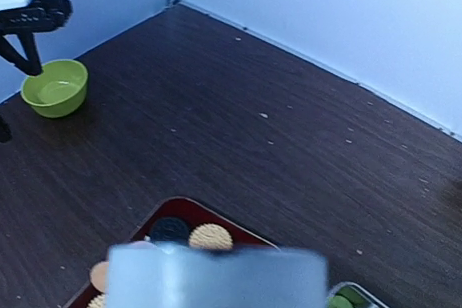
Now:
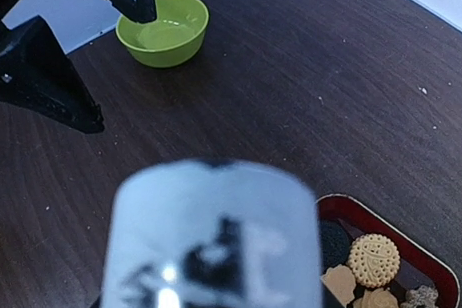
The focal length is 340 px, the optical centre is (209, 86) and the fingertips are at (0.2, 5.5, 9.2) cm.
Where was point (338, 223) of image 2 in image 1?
[180, 218]
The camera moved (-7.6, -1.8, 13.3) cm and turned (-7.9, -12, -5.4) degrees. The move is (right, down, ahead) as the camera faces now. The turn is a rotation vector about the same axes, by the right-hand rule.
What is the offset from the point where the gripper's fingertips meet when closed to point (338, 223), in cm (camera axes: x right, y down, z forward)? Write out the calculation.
In image 1: (180, 218)
Lens distortion: too large to triangulate
Estimated depth ≈ 26.9 cm
Right of the camera ≈ 11.4 cm
Down from the camera ≈ 12.1 cm
From the fingertips = (right, down, depth) − fingertips = (11.4, 12.1, 26.9) − (0.2, 5.5, 9.2) = (11.2, 6.6, 17.7) cm
Between the fingers? no
